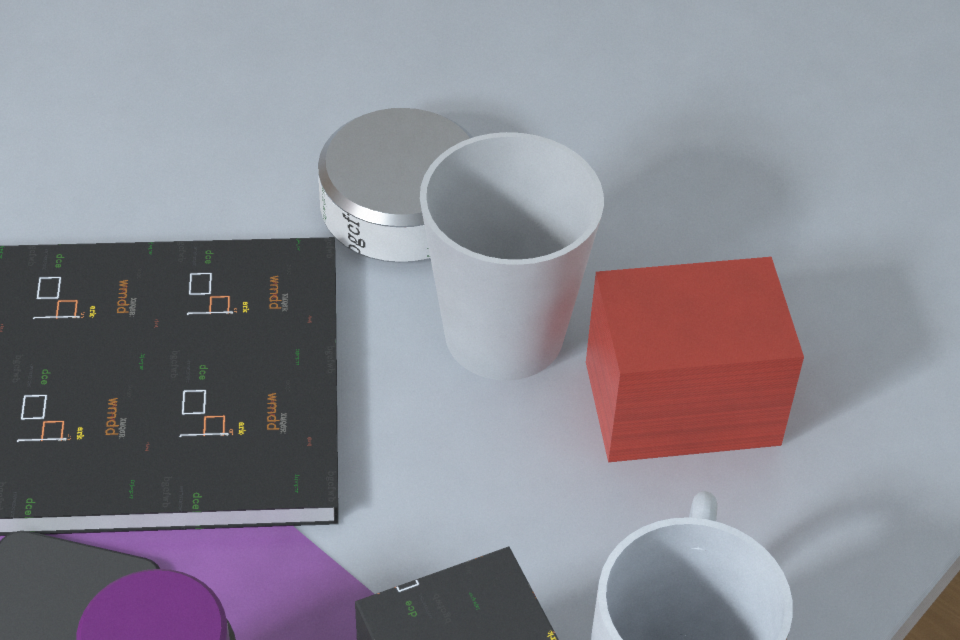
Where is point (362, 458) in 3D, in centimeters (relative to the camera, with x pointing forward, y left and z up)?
(84.4, 5.5, -6.4)

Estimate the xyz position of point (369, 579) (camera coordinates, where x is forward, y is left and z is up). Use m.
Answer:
(0.801, 0.049, -0.114)

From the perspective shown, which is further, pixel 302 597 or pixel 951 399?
pixel 951 399

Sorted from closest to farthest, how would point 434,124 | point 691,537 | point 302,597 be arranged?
point 691,537
point 302,597
point 434,124

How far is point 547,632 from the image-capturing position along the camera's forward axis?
696mm

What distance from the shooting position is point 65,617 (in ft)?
2.539

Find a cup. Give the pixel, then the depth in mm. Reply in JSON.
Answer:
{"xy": [515, 221], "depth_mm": 879}

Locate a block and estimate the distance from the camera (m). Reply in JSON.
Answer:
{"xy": [691, 358], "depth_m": 0.802}

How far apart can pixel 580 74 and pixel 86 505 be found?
1.262 ft

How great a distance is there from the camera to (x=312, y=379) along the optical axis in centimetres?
85.3

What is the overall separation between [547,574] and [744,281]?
16.2cm

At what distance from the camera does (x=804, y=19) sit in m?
1.055

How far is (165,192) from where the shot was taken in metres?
0.951

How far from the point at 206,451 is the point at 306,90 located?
0.856ft

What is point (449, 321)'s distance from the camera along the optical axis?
0.858 m

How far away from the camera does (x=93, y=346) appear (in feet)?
2.831

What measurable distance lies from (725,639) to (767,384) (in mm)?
126

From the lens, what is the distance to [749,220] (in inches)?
37.37

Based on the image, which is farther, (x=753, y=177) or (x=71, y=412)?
(x=753, y=177)
